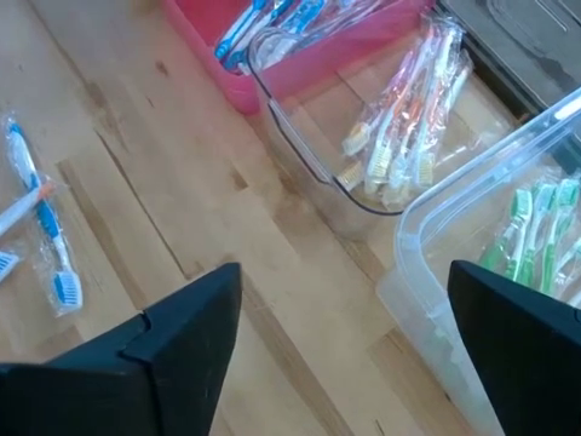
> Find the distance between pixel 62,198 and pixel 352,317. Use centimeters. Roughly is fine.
Approx. 27 centimeters
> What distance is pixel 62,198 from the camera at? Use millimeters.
Approx. 350 millimeters
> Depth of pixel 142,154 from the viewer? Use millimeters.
Approx. 367 millimeters
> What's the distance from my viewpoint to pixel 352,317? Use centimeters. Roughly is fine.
Approx. 32 centimeters
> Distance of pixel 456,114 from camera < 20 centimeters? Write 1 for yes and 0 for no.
0
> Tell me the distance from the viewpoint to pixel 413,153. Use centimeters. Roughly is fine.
Approx. 33 centimeters
